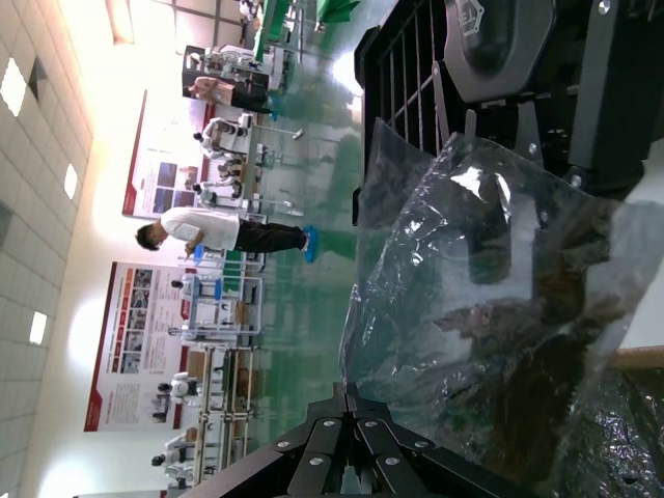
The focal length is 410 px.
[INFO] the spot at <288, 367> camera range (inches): 168.4
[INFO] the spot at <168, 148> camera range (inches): 273.5
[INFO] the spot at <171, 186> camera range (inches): 268.3
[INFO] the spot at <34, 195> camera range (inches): 203.1
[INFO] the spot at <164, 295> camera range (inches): 249.6
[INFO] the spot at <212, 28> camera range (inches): 290.3
